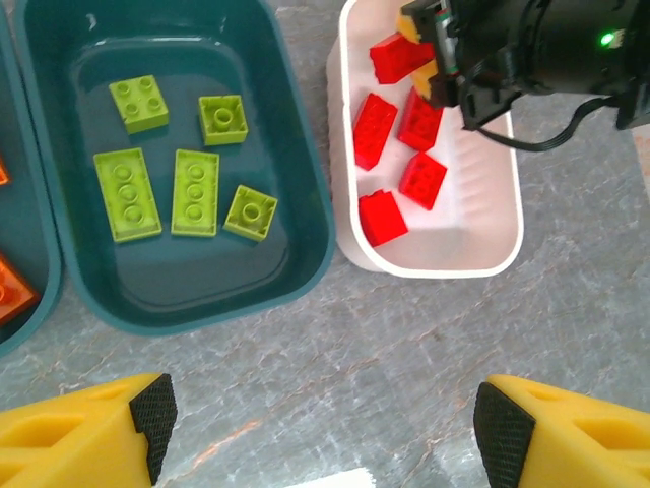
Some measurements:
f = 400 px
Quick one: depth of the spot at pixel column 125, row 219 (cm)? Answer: It's roughly 28.0 cm from the lens.
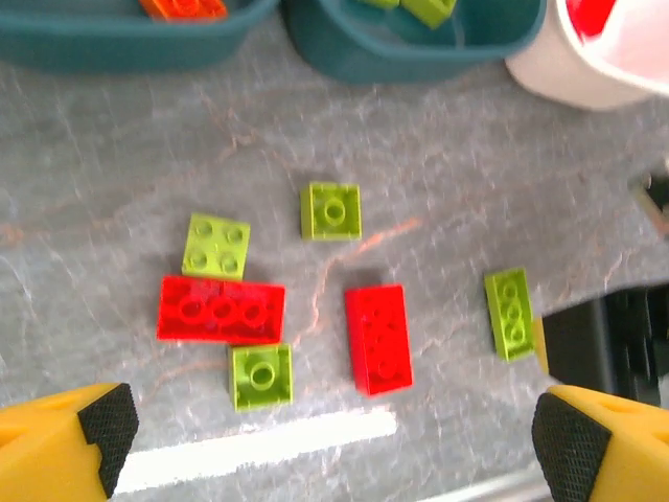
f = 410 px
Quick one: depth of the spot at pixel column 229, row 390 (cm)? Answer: It's roughly 22.9 cm from the lens.
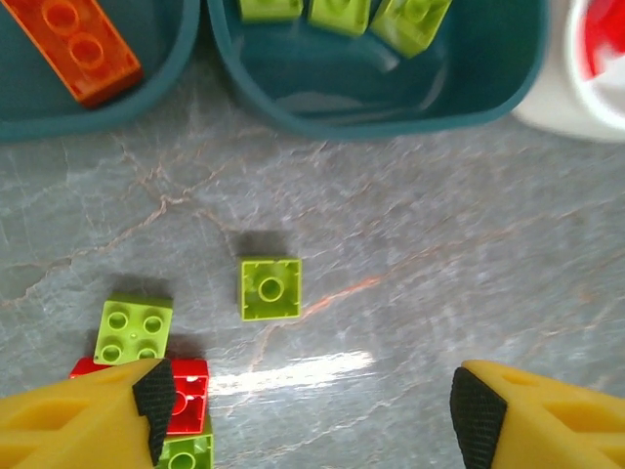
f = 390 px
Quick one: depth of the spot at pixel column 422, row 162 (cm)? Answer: It's roughly 24.8 cm from the lens.
